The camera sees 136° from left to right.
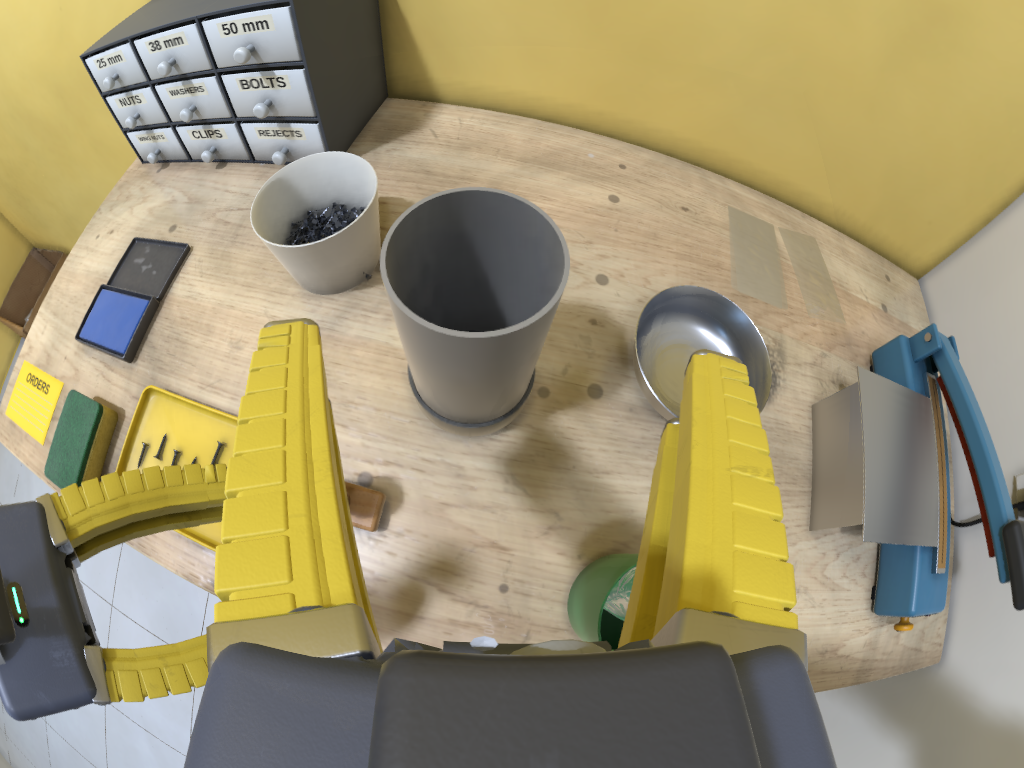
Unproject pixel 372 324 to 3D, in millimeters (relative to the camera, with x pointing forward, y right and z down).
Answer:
(355, -120, -51)

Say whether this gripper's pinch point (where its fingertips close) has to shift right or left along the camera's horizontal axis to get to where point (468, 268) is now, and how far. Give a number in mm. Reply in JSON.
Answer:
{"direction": "left", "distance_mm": 26}

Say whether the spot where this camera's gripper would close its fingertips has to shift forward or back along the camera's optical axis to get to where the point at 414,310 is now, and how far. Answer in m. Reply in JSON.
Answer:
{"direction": "forward", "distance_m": 0.126}

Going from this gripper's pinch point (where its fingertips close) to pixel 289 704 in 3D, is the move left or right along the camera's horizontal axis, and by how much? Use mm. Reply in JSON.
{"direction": "left", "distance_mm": 24}

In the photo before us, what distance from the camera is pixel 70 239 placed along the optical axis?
967 millimetres

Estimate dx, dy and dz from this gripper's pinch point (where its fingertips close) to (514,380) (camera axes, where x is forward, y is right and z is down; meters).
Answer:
(0.098, 0.004, -0.002)

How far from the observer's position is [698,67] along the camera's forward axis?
1.159 ft

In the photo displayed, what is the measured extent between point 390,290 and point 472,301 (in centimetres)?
13.5

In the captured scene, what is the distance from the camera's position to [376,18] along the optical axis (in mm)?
354

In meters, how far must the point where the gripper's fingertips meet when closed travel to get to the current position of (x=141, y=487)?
0.181

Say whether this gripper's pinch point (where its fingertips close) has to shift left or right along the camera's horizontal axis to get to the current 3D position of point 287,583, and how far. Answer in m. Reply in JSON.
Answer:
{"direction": "left", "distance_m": 0.032}

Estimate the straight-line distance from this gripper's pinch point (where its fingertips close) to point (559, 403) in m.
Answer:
0.205

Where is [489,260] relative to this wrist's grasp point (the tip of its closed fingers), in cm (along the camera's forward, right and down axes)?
(11.7, -1.2, -7.8)

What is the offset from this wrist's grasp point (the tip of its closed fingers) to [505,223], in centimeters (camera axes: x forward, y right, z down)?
(8.1, -0.1, -8.9)

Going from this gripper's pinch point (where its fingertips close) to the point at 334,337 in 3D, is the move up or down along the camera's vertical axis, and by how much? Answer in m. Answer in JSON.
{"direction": "up", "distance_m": 0.040}

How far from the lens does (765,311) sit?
0.406 meters

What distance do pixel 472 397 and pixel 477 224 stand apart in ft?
0.328

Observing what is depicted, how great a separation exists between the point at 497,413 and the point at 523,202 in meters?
0.144

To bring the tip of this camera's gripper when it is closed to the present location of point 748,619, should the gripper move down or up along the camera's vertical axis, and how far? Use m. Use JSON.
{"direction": "down", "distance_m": 0.038}

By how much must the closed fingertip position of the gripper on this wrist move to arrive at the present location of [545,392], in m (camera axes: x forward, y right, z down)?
(0.202, 0.030, 0.006)
